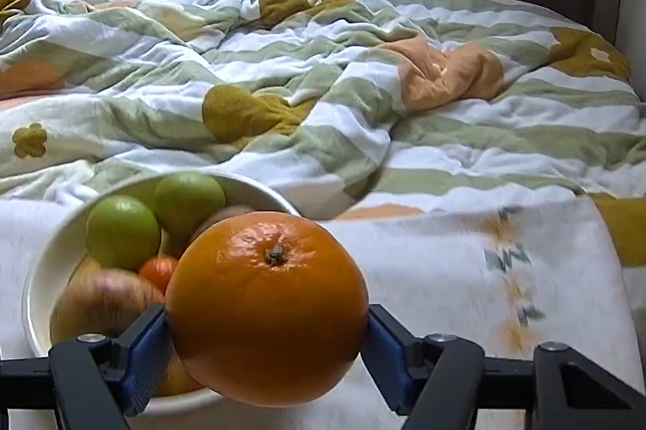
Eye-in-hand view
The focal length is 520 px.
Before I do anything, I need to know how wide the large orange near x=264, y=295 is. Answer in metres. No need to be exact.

Approximately 0.05 m.

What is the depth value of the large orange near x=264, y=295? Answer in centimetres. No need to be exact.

Approximately 11 cm.

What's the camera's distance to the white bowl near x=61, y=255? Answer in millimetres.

Approximately 349 mm.

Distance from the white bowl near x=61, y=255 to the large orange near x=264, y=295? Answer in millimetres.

Approximately 278 mm.

